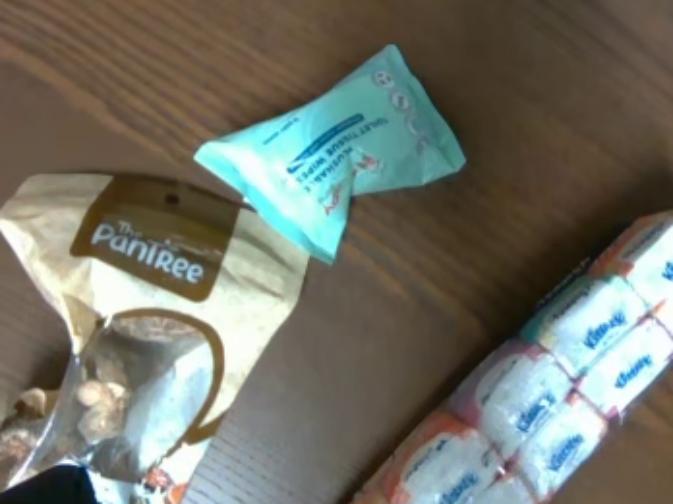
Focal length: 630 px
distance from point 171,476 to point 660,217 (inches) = 11.5
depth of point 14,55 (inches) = 14.5
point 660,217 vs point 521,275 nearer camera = point 660,217
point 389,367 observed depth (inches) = 14.3
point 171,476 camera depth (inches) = 13.2
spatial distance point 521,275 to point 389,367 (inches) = 3.8
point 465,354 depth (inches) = 14.4
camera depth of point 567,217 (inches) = 14.8
